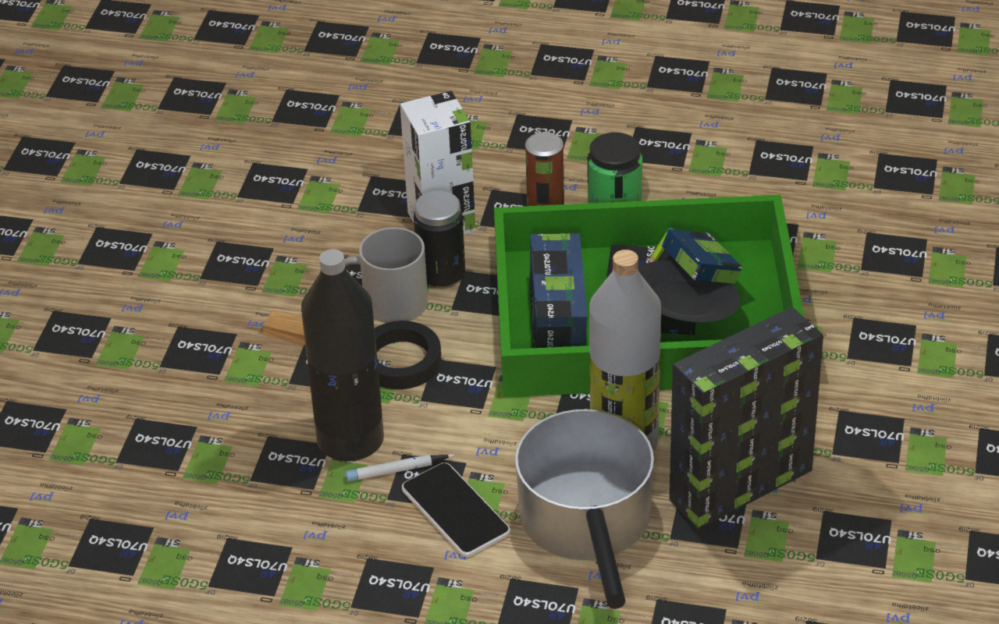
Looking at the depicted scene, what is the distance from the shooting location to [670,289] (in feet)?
10.512

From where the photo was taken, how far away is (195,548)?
9.731ft

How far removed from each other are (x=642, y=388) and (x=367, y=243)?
49.2 cm

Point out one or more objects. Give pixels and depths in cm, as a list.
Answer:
- bottle (342, 363): 295.1 cm
- marker (394, 466): 304.2 cm

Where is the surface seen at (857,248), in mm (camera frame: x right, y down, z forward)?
(502, -89, 3344)

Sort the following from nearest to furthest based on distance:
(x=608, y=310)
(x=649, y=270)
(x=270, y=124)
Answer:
(x=608, y=310)
(x=649, y=270)
(x=270, y=124)

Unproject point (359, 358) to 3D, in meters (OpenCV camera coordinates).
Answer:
(-0.174, 0.058, 2.957)

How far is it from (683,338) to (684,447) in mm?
337

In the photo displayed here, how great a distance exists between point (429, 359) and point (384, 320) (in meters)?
0.121

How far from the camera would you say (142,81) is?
12.082 ft

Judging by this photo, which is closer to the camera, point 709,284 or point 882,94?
point 709,284

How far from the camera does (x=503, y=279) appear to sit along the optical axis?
3.206 metres

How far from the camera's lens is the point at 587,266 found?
3329 millimetres

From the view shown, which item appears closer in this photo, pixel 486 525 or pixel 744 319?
pixel 486 525

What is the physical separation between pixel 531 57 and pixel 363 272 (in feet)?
2.053

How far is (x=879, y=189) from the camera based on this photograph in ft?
11.279

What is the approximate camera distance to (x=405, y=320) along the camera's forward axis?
10.687 ft

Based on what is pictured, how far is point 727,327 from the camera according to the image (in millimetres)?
3228
